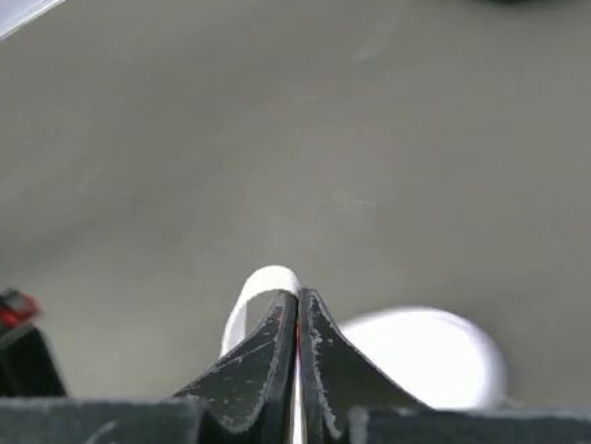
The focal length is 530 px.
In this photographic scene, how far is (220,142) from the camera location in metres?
0.446

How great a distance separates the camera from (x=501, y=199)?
14.39 inches

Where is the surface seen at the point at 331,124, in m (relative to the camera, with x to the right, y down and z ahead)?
(0.028, -0.077, 0.419)

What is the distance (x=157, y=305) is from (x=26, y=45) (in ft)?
1.045

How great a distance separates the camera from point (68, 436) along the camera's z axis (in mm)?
32

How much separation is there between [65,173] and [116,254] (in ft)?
0.328

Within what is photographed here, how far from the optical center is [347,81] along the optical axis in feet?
1.393

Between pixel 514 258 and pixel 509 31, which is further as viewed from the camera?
pixel 509 31

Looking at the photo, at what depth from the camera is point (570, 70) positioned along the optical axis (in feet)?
1.226

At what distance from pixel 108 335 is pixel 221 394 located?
0.385m

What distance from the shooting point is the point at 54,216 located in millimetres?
477

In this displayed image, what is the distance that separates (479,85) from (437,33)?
57 millimetres

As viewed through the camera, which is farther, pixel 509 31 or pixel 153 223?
pixel 153 223

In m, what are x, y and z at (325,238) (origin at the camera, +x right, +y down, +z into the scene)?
(0.023, 0.012, 0.397)

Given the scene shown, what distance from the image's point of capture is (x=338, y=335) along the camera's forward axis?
0.356 feet

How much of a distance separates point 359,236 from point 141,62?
0.878 feet

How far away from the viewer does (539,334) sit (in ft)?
1.105

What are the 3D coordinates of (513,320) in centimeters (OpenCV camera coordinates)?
(14.4, 6.5, 34.3)

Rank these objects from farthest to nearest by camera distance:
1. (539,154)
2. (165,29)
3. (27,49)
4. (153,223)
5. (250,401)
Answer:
(27,49) → (165,29) → (153,223) → (539,154) → (250,401)

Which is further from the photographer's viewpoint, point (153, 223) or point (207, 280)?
point (153, 223)

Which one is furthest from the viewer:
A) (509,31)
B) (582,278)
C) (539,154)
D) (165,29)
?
(165,29)

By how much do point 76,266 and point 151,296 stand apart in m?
0.081

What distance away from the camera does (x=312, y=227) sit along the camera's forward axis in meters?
0.402
